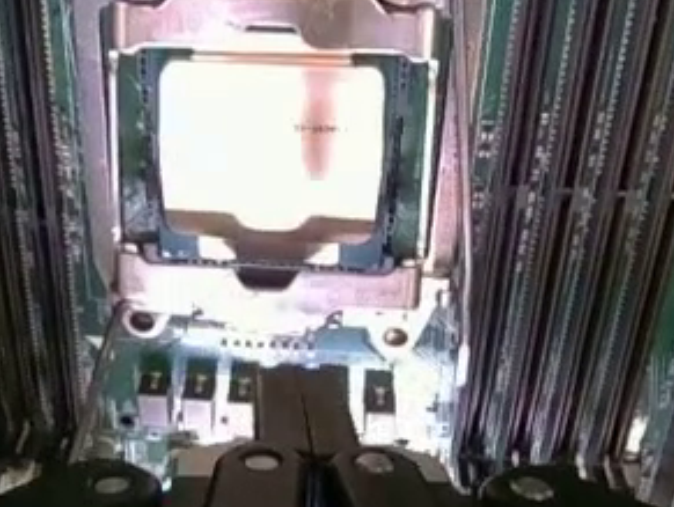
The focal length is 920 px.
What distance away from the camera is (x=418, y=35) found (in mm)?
163

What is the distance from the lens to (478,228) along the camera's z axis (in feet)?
0.623

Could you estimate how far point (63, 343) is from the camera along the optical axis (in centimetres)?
21.0

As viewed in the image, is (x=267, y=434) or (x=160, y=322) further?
(x=160, y=322)

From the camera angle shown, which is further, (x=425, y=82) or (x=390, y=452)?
(x=425, y=82)

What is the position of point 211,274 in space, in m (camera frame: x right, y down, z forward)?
(-0.026, 0.004, 0.191)

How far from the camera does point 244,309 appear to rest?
7.73 inches

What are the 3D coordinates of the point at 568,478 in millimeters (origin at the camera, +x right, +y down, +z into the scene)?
(27, 26, 113)

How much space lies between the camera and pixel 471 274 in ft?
0.645

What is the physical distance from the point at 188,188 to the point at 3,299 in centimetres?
5.6

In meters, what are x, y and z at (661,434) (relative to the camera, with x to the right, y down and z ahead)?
(0.073, 0.040, 0.223)

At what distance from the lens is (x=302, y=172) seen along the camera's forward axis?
0.581ft

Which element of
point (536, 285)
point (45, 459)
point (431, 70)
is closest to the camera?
point (431, 70)

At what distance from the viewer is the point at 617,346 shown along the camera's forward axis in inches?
8.13

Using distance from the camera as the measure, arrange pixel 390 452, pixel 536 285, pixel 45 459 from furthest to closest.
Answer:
1. pixel 45 459
2. pixel 536 285
3. pixel 390 452

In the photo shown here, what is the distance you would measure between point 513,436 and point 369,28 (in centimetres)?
10.5

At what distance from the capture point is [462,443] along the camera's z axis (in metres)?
0.222

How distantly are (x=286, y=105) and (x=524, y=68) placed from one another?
0.045 meters

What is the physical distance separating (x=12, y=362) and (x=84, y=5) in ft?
0.303

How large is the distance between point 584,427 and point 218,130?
0.110 m

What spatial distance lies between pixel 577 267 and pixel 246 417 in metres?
0.082

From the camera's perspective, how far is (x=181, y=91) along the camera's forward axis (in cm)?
16.8

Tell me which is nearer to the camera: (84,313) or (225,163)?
(225,163)
